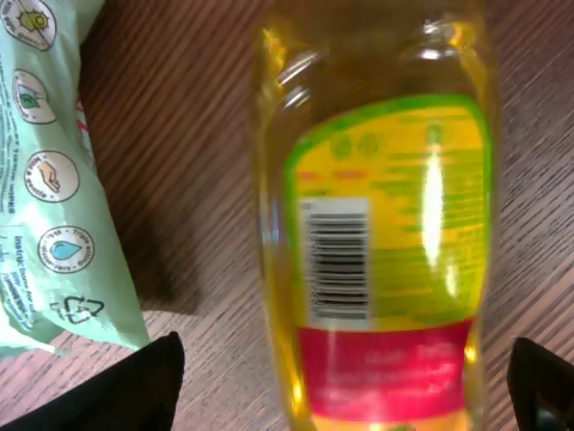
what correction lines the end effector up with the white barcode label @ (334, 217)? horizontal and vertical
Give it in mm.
2 mm left and 36 mm up, then it's aligned.
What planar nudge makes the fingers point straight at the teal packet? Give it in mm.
79 mm left and 11 mm up to line up with the teal packet.
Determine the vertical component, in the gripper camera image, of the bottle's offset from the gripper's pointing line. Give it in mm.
58 mm up.
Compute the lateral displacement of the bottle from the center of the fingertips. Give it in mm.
Estimate: 7 mm right.
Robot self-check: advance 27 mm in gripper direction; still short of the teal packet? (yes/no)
No
